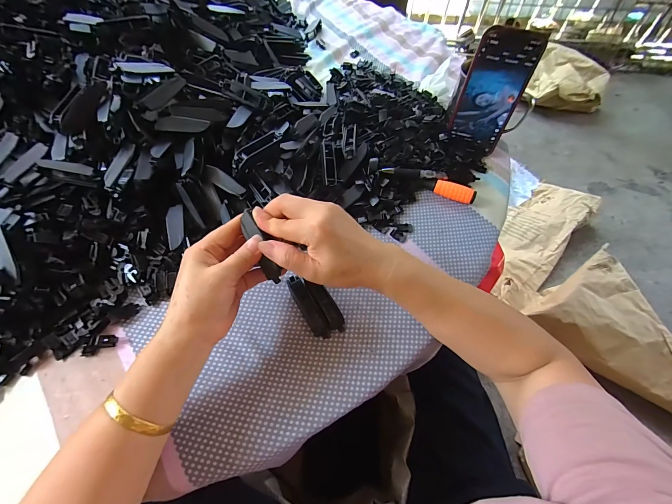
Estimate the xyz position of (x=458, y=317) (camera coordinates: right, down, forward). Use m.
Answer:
(0.116, 0.062, 0.285)

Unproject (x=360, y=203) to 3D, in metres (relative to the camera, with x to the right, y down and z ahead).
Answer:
(0.033, -0.065, 0.406)

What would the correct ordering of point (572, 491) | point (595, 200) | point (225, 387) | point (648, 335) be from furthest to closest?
point (595, 200) → point (648, 335) → point (225, 387) → point (572, 491)

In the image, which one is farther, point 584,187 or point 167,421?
point 584,187

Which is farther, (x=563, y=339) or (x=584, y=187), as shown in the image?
(x=584, y=187)

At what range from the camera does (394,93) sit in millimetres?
518

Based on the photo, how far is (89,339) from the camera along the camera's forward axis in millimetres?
310

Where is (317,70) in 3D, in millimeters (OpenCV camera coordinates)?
(-36, -357, 593)

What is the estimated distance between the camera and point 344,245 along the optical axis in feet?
0.842

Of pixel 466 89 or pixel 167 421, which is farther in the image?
pixel 466 89

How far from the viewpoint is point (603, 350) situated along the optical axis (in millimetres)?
1028

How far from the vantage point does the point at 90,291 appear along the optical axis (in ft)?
1.074

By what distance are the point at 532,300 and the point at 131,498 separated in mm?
1362

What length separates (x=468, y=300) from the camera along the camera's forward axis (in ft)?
0.955

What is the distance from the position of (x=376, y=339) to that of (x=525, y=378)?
0.464 ft

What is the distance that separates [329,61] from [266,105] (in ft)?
0.912

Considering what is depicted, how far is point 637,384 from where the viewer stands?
100.1 centimetres

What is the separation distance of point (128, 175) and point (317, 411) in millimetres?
347

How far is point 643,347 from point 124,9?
156.9cm

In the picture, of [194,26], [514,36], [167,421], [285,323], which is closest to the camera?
[167,421]

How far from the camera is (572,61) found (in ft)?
6.470

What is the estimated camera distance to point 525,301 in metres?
1.175

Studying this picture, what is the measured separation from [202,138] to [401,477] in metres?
0.580
